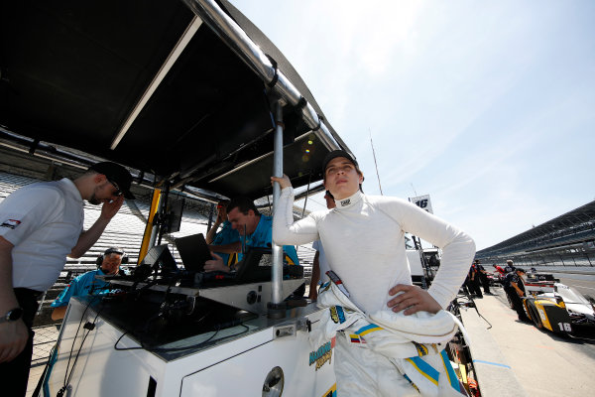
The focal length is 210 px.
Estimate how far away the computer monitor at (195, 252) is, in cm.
162.5
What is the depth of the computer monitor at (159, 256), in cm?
168.9
